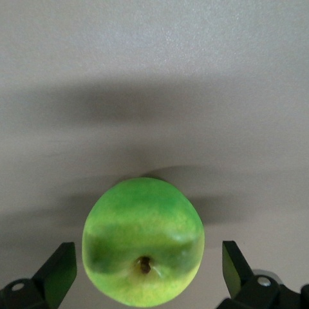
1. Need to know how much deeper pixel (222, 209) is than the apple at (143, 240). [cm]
6.4cm
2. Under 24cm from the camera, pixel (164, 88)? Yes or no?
yes
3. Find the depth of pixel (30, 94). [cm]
18.1cm
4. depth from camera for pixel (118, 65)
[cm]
17.3cm
